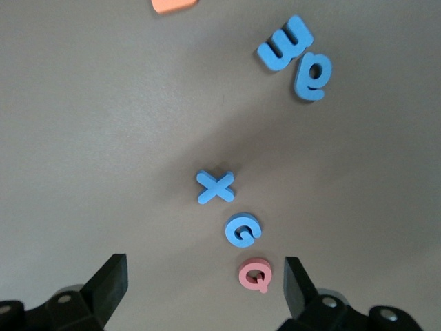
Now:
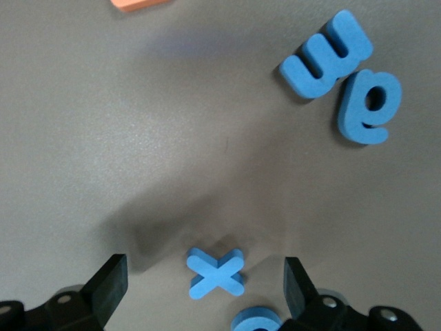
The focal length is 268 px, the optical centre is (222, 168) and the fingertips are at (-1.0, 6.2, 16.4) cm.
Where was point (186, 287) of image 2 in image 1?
[196, 196]
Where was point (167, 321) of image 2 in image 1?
[182, 221]
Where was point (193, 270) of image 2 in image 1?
[201, 183]
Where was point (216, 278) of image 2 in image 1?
[215, 189]
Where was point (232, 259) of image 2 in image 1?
[226, 176]
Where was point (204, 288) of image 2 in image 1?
[208, 196]
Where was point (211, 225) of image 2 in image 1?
[212, 155]
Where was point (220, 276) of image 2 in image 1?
[218, 188]
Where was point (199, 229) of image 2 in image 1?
[205, 157]
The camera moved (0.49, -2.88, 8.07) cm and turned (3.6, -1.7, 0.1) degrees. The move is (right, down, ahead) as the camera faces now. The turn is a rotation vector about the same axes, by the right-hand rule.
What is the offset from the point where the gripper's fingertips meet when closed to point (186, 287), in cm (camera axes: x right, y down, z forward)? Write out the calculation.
Same point in image 1: (196, 196)
Lens distortion: small
Without the rotation = (196, 196) rotated by (-3.6, 1.7, -0.1) degrees = (204, 213)
Shift in y = 213 − 287 = -74 px
Pixels from centre = 213 − 168 = 45 px
Depth = (focal length × move down − pixels from centre × move ahead) ÷ shift = (268 × (-2.88) − 45 × 8.07) ÷ (-74) = (-771.84 − 363.15) ÷ (-74) = -1134.99 ÷ (-74) = 15.3 cm
Right of the camera = (x − centre x) × depth ÷ focal length = (186 − 222) × 15.3 ÷ 268 = -2.1 cm
Down from the camera = (y − centre y) × depth ÷ focal length = (287 − 168) × 15.3 ÷ 268 = 6.8 cm
Offset = (right, down, depth) − fingertips = (-2.1, 6.8, 15.3) − (-1.0, 6.2, 16.4) = (-1.1, 0.6, -1.1) cm
Would the fingertips close on that exact spot? yes
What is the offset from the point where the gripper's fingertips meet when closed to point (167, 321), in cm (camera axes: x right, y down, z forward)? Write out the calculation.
Same point in image 1: (182, 221)
Lens distortion: small
Without the rotation = (182, 221) rotated by (-3.6, 1.7, -0.1) degrees = (190, 239)
Shift in y = 239 − 321 = -82 px
Pixels from centre = 239 − 168 = 71 px
Depth = (focal length × move down − pixels from centre × move ahead) ÷ shift = (268 × (-2.88) − 71 × 8.07) ÷ (-82) = (-771.84 − 572.97) ÷ (-82) = -1344.81 ÷ (-82) = 16.4 cm
Right of the camera = (x − centre x) × depth ÷ focal length = (167 − 222) × 16.4 ÷ 268 = -3.4 cm
Down from the camera = (y − centre y) × depth ÷ focal length = (321 − 168) × 16.4 ÷ 268 = 9.4 cm
Offset = (right, down, depth) − fingertips = (-3.4, 9.4, 16.4) − (-1.0, 6.2, 16.4) = (-2.4, 3.2, 0.0) cm
Would the fingertips close on that exact spot? no
